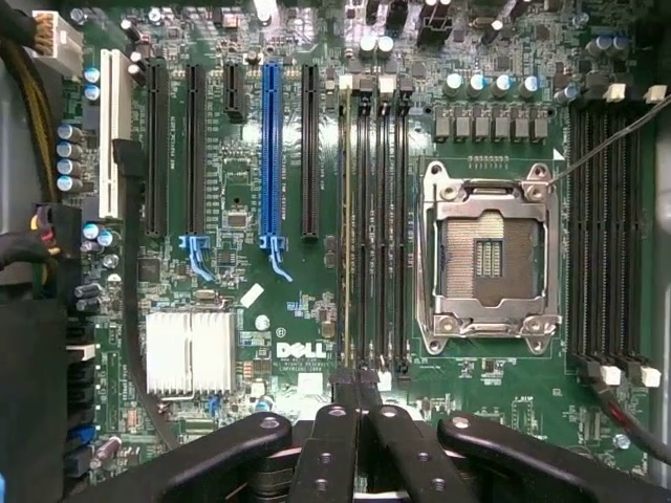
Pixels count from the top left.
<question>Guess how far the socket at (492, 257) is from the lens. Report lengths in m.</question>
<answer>It's 0.222 m away.</answer>
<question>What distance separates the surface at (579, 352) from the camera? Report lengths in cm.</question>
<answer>Depth: 22.0 cm.</answer>
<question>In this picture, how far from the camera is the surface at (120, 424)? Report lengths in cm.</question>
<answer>22.5 cm.</answer>
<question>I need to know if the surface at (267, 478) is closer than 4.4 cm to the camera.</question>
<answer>no</answer>
